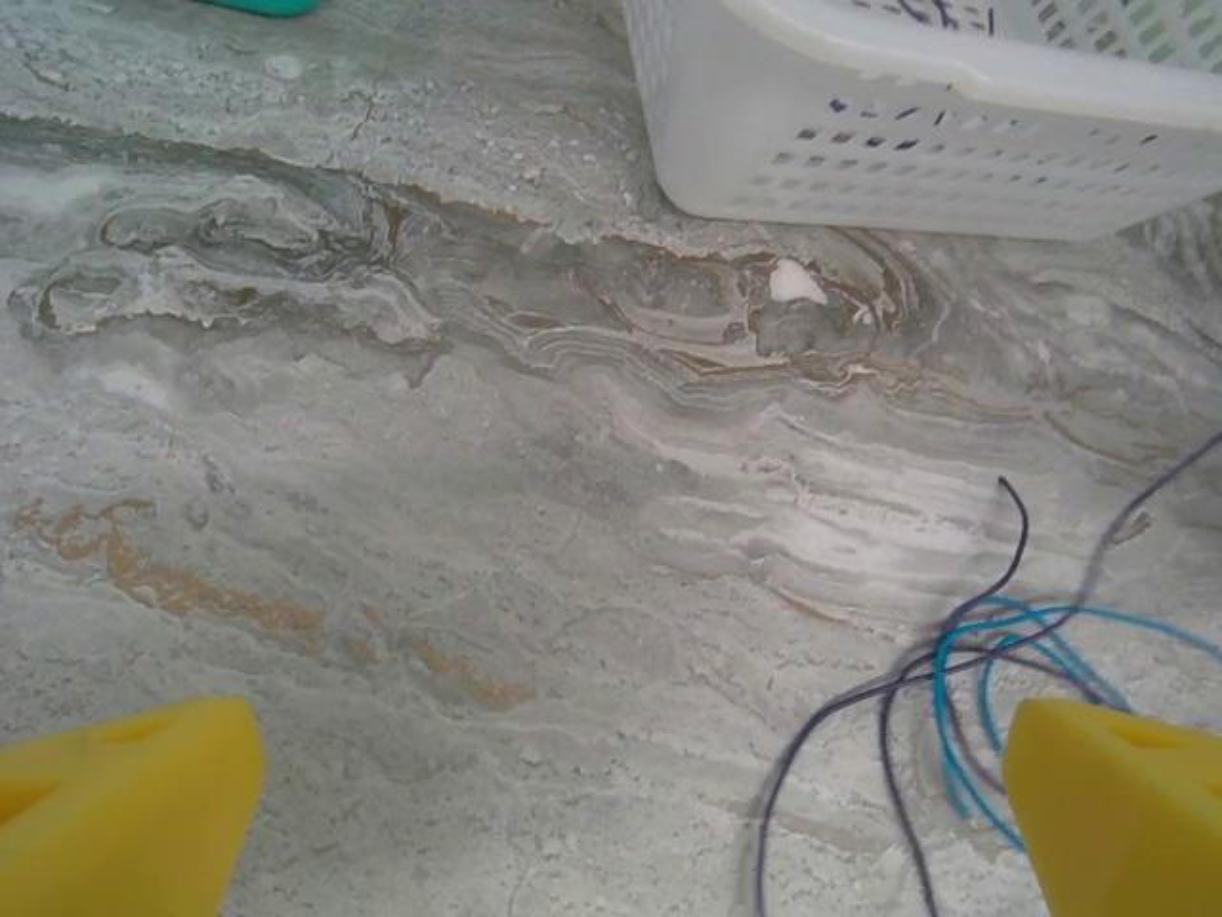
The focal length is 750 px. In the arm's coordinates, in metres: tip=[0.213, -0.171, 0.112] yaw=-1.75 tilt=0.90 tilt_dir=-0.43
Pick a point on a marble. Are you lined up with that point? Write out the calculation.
Marble: pixel (434, 447)
Where the gripper would land if lowered straight down: (508, 764)
Offset right in the picture ≈ -0.025 m
Offset up in the picture ≈ 0.079 m
Picture right, in the arm's axes = (cos(yaw), sin(yaw)) = (cos(-1.75), sin(-1.75)) = (-0.178, -0.984)
Picture up, in the arm's axes = (-sin(yaw), cos(yaw)) = (0.984, -0.178)
Move = offset right × picture right + offset up × picture up = -0.025 × (-0.178, -0.984) + 0.079 × (0.984, -0.178) = (0.082, 0.011) m
Goal = tip + move = (0.213, -0.171) + (0.082, 0.011) = (0.295, -0.160) m
Length of the move = √(0.082² + 0.011²) = 0.083 m
Lined up (within 0.02 m)? 0.083 ≥ 0.02, so no
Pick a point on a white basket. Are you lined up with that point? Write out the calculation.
White basket: pixel (778, 106)
Where the gripper would land if lowered straight down: (508, 764)
Offset right in the picture ≈ 0.044 m
Offset up in the picture ≈ 0.148 m
Picture right, in the arm's axes = (cos(yaw), sin(yaw)) = (cos(-1.75), sin(-1.75)) = (-0.178, -0.984)
Picture up, in the arm's axes = (-sin(yaw), cos(yaw)) = (0.984, -0.178)
Move = offset right × picture right + offset up × picture up = 0.044 × (-0.178, -0.984) + 0.148 × (0.984, -0.178) = (0.138, -0.070) m
Goal = tip + move = (0.213, -0.171) + (0.138, -0.070) = (0.351, -0.241) m
Length of the move = √(0.138² + (-0.070)²) = 0.155 m
Lined up (within 0.02 m)? 0.155 ≥ 0.02, so no
